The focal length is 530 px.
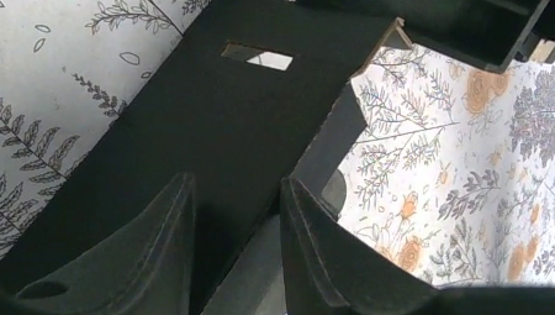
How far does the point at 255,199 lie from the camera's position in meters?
0.15

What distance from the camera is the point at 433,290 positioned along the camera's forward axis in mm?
74

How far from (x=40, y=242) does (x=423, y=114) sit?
25.8 centimetres

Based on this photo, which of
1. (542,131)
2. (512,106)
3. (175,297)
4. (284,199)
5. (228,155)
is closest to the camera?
(175,297)

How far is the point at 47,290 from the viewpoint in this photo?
71 millimetres

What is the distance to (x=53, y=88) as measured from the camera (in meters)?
0.17

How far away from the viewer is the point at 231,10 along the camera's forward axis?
200mm

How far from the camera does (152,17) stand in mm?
192

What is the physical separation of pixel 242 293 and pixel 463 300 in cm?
12.2

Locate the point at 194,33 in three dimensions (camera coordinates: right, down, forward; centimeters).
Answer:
(-3.2, -4.8, 20.0)

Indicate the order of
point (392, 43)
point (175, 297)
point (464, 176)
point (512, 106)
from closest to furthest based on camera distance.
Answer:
point (175, 297) < point (392, 43) < point (464, 176) < point (512, 106)

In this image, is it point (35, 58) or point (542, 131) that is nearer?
point (35, 58)

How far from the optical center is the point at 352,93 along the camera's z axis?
0.17 meters

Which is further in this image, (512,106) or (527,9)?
(512,106)

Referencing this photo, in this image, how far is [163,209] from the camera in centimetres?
11.3

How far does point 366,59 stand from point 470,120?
0.875ft

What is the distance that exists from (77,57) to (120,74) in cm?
1.8

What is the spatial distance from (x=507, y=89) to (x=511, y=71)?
0.62 inches

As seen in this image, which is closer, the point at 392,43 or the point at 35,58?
the point at 35,58

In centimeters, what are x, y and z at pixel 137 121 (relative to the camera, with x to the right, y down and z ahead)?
(-5.0, -1.3, 18.5)

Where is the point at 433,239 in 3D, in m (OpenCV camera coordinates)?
(0.112, 0.058, 0.395)

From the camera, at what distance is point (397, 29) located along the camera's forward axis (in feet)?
0.58

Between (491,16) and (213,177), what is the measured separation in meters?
0.12
